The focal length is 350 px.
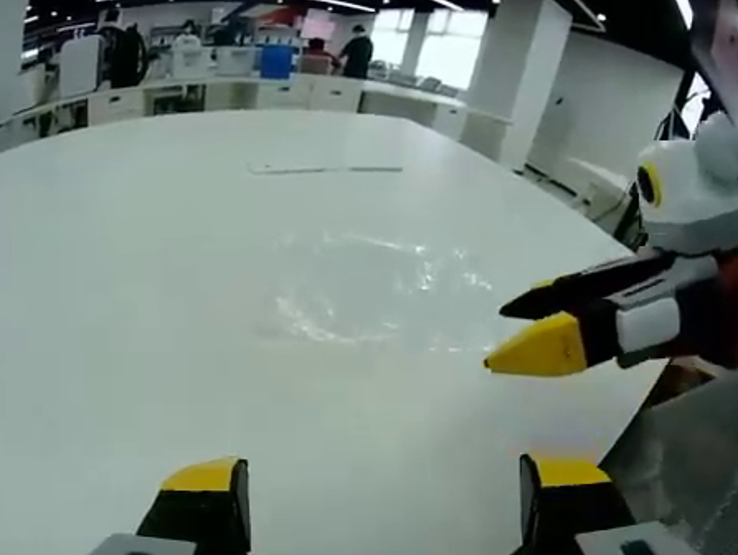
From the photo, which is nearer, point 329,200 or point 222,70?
point 329,200

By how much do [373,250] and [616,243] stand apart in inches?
26.48

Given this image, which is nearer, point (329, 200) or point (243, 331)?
point (243, 331)

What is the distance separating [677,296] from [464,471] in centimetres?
16.8

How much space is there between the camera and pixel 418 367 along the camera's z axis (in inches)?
10.60

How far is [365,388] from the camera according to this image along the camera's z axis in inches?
9.55

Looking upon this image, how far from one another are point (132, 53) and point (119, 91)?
0.296m

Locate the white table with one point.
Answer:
[61,332]

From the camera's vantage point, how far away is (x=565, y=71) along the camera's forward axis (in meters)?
3.792

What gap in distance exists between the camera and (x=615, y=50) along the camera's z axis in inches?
120.12

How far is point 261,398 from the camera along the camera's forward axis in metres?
0.218

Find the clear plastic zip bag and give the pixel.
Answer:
(373,294)

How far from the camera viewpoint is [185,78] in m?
1.758

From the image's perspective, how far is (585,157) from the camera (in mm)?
3877

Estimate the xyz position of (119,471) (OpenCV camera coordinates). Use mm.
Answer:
(-153, 113, 145)

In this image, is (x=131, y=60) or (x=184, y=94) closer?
(x=131, y=60)

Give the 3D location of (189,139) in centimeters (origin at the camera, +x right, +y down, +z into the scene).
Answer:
(-39.8, -30.9, 65.6)

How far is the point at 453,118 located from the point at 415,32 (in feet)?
12.162

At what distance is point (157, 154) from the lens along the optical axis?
562 millimetres
